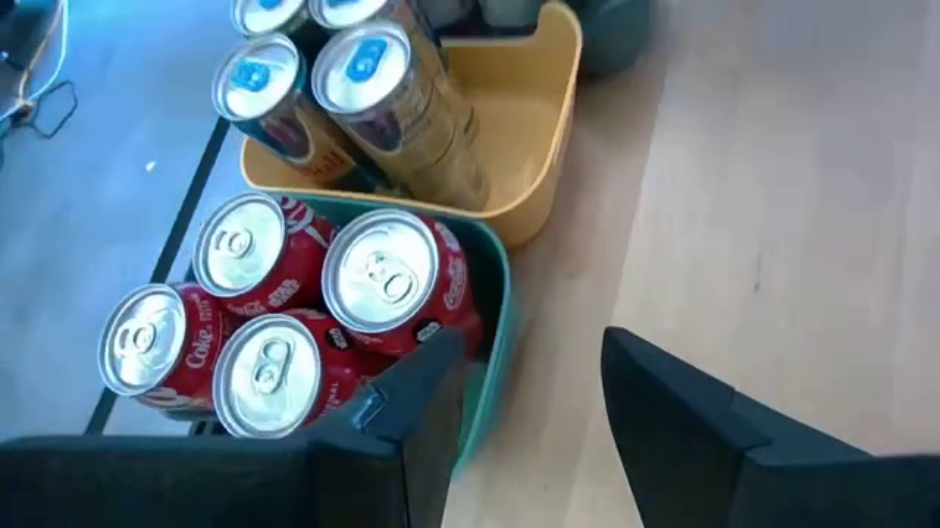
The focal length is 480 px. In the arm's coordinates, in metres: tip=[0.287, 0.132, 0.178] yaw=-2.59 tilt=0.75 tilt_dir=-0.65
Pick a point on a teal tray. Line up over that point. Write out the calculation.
Teal tray: at (488, 258)
Spot straight below the gripper: (596, 402)
Error right in the picture ~ -0.048 m
Error up in the picture ~ 0.075 m
Picture right, in the arm's axes = (cos(yaw), sin(yaw)) = (cos(-2.59), sin(-2.59)) = (-0.852, -0.524)
Picture up, in the arm's axes = (-sin(yaw), cos(yaw)) = (0.524, -0.852)
Move = error right * picture right + error up * picture up = -0.048 * (-0.852, -0.524) + 0.075 * (0.524, -0.852) = (0.080, -0.039) m
Goal = tip + move = (0.287, 0.132) + (0.080, -0.039) = (0.367, 0.093) m
Distance to move = sqrt(0.080**2 + (-0.039)**2) = 0.089 m
Already lined up (within 0.02 m)? 0.089 >= 0.02, so no
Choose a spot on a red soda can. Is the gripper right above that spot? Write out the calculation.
Red soda can: at (262, 242)
Spot straight below the gripper: (596, 402)
Error right in the picture ~ -0.132 m
Error up in the picture ~ 0.066 m
Picture right, in the arm's axes = (cos(yaw), sin(yaw)) = (cos(-2.59), sin(-2.59)) = (-0.852, -0.524)
Picture up, in the arm's axes = (-sin(yaw), cos(yaw)) = (0.524, -0.852)
Move = error right * picture right + error up * picture up = -0.132 * (-0.852, -0.524) + 0.066 * (0.524, -0.852) = (0.147, 0.013) m
Goal = tip + move = (0.287, 0.132) + (0.147, 0.013) = (0.434, 0.145) m
Distance to move = sqrt(0.147**2 + 0.013**2) = 0.148 m
Lined up (within 0.02 m)? 0.148 >= 0.02, so no
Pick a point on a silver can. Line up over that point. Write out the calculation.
Silver can: at (376, 93)
Spot straight below the gripper: (596, 402)
Error right in the picture ~ -0.076 m
Error up in the picture ~ 0.134 m
Picture right, in the arm's axes = (cos(yaw), sin(yaw)) = (cos(-2.59), sin(-2.59)) = (-0.852, -0.524)
Picture up, in the arm's axes = (-sin(yaw), cos(yaw)) = (0.524, -0.852)
Move = error right * picture right + error up * picture up = -0.076 * (-0.852, -0.524) + 0.134 * (0.524, -0.852) = (0.135, -0.074) m
Goal = tip + move = (0.287, 0.132) + (0.135, -0.074) = (0.422, 0.058) m
Distance to move = sqrt(0.135**2 + (-0.074)**2) = 0.154 m
Already lined up (within 0.02 m)? 0.154 >= 0.02, so no
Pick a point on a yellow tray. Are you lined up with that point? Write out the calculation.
Yellow tray: at (514, 75)
Spot straight below the gripper: (596, 402)
Error right in the picture ~ -0.032 m
Error up in the picture ~ 0.215 m
Picture right, in the arm's axes = (cos(yaw), sin(yaw)) = (cos(-2.59), sin(-2.59)) = (-0.852, -0.524)
Picture up, in the arm's axes = (-sin(yaw), cos(yaw)) = (0.524, -0.852)
Move = error right * picture right + error up * picture up = -0.032 * (-0.852, -0.524) + 0.215 * (0.524, -0.852) = (0.140, -0.166) m
Goal = tip + move = (0.287, 0.132) + (0.140, -0.166) = (0.427, -0.034) m
Distance to move = sqrt(0.140**2 + (-0.166)**2) = 0.217 m
Lined up (within 0.02 m)? 0.217 >= 0.02, so no
